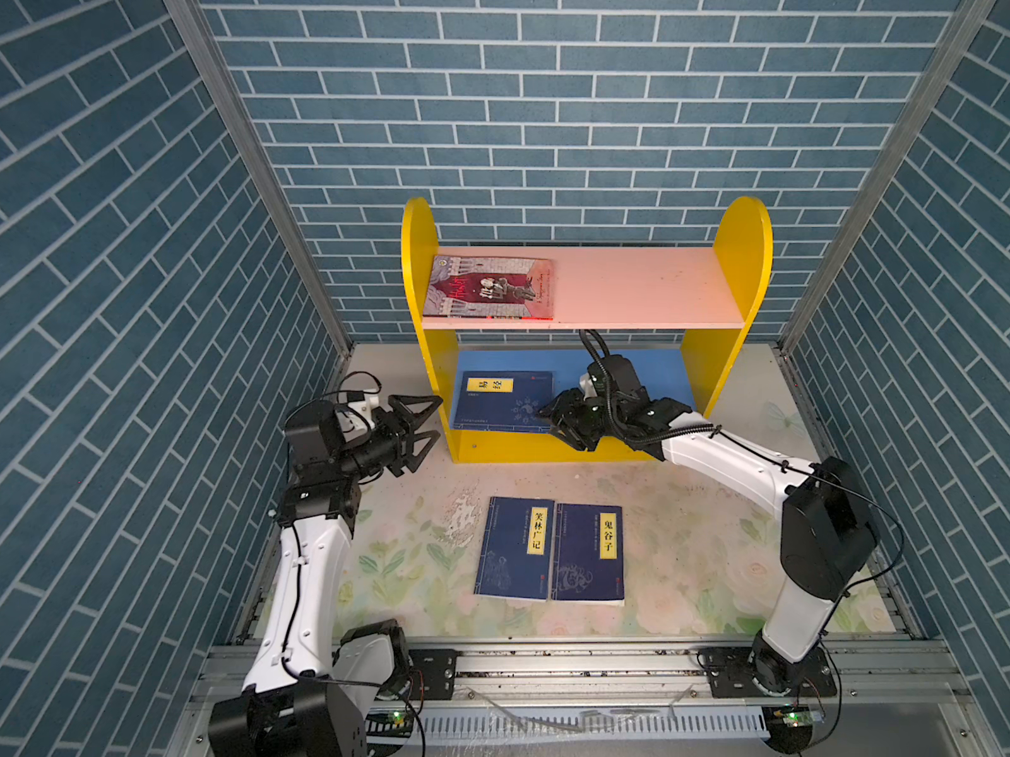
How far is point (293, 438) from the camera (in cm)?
56.7
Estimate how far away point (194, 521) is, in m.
0.747
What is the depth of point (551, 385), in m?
0.942
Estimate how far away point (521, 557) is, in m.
0.861
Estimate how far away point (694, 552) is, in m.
0.891
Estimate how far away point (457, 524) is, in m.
0.927
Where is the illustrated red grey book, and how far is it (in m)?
(493, 288), 0.741 m
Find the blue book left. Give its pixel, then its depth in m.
(516, 547), 0.872 m
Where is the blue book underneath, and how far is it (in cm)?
(588, 568), 85.6 cm
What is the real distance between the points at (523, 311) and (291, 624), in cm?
47.8
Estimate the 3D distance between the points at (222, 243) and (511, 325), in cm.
55.7
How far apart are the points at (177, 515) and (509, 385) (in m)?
0.577
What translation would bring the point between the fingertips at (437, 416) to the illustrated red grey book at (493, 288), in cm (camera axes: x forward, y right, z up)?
-1.8, 9.3, 20.4
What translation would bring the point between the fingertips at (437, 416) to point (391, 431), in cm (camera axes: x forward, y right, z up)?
-10.4, -4.0, -1.5
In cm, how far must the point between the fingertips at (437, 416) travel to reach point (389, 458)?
11.3
